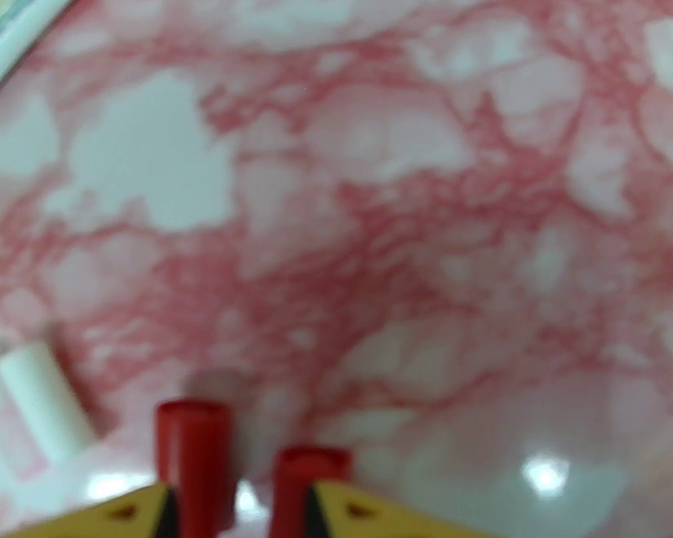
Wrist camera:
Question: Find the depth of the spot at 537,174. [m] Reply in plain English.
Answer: In camera coordinates, the spot at 537,174 has a depth of 0.114 metres.

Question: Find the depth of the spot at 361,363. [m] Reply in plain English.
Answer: In camera coordinates, the spot at 361,363 has a depth of 0.120 metres.

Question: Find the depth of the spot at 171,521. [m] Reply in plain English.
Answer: In camera coordinates, the spot at 171,521 has a depth of 0.080 metres.

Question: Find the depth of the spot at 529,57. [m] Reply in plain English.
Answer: In camera coordinates, the spot at 529,57 has a depth of 0.114 metres.

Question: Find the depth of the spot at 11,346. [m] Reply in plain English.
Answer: In camera coordinates, the spot at 11,346 has a depth of 0.133 metres.

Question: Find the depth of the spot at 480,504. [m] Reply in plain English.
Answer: In camera coordinates, the spot at 480,504 has a depth of 0.116 metres.

